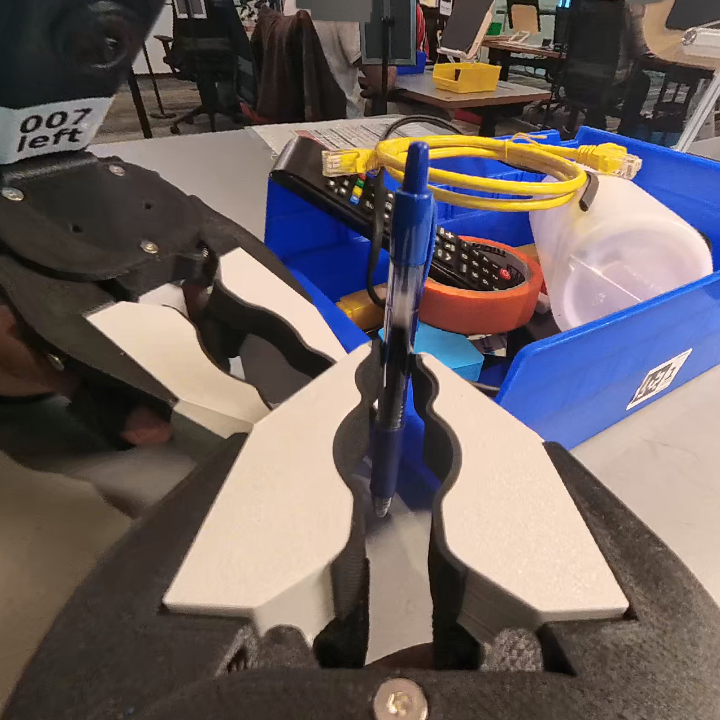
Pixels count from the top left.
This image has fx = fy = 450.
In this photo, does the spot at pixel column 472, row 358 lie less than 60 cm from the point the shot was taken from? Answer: yes
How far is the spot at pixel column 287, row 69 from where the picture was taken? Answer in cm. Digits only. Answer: 217.5
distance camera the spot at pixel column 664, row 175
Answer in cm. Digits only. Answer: 33.2
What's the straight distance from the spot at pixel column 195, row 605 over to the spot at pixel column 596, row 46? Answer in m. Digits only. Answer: 4.239
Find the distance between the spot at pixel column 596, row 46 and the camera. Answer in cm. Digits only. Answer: 324.0
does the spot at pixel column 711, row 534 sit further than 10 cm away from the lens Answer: yes
